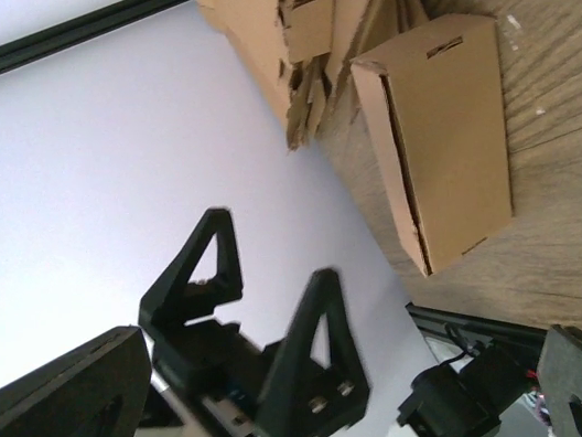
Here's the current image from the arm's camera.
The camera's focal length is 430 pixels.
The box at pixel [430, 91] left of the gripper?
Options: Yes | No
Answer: No
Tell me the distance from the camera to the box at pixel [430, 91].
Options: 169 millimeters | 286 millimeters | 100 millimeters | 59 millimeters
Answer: 286 millimeters
